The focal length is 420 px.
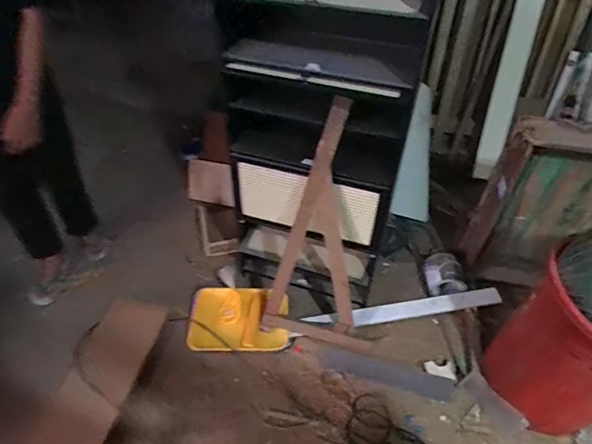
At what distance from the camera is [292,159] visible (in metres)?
1.615

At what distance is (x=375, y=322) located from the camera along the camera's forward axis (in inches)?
70.24

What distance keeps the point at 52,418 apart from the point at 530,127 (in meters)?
2.038

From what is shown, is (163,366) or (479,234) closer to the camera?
(163,366)

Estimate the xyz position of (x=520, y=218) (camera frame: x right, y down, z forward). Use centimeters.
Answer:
(98.4, -1.4, 182.3)

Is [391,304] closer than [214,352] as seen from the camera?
No

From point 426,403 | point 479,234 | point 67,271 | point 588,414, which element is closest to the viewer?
point 588,414

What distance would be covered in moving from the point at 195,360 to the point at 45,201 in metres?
1.130

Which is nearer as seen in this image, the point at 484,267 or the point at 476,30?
the point at 484,267

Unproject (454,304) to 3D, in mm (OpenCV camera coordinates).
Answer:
(708, 370, 1859)

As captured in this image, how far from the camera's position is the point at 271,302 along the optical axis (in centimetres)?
168.6

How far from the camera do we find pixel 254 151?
1603mm

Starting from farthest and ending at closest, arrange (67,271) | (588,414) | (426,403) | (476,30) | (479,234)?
(476,30), (67,271), (479,234), (426,403), (588,414)

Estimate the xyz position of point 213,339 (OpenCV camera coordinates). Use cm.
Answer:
(-34.1, 48.2, 171.1)

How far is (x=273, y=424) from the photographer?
1.546 metres

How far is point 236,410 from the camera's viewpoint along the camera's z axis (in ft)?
5.239

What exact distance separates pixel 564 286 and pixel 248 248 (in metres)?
1.224

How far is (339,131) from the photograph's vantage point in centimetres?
131.1

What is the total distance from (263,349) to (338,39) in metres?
1.223

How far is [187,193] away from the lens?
233.4 centimetres

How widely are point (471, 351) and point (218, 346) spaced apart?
40.18 inches

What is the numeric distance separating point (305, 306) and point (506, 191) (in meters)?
1.041

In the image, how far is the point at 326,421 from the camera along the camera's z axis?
1547 millimetres
